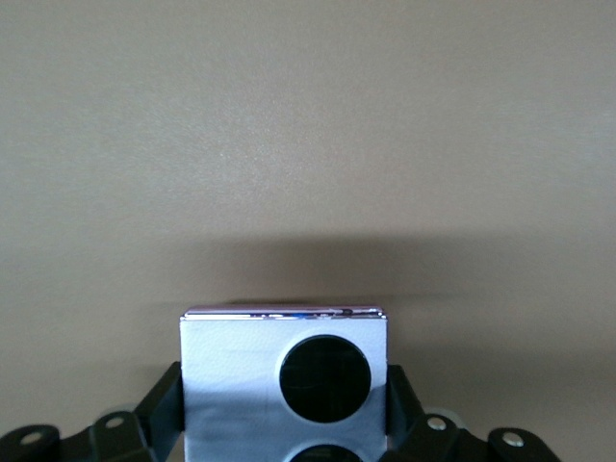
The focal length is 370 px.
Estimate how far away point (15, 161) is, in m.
0.16
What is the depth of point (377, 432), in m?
0.13
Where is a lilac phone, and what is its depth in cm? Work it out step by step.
Position in the image: (283, 380)
Edge pixels: (184, 383), (385, 383)
Size in the image = 385 - 184 = 201 px
Actual size ≈ 7.2 cm
Depth = focal length · actual size / size in the image = 370 · 7.2 / 201 = 13.3 cm
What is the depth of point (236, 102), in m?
0.16
